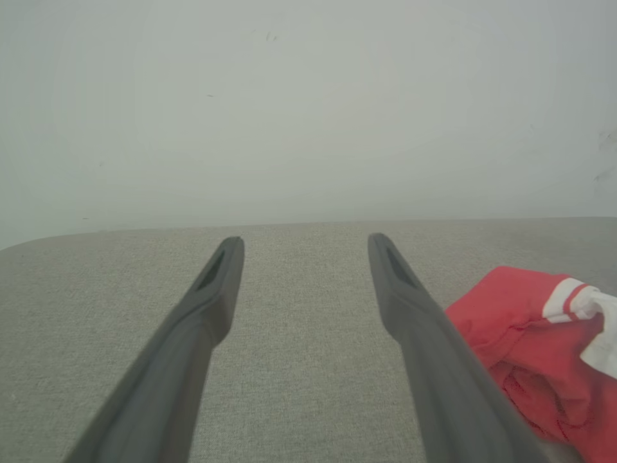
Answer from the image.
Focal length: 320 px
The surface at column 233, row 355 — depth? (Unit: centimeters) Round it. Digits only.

26

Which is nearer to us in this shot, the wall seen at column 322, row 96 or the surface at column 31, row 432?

surface at column 31, row 432

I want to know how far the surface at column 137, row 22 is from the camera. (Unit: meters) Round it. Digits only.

0.47

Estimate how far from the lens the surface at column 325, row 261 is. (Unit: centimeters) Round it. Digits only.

38

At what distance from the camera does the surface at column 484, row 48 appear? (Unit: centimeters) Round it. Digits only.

53

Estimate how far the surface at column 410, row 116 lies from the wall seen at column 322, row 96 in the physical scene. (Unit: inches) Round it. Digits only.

7

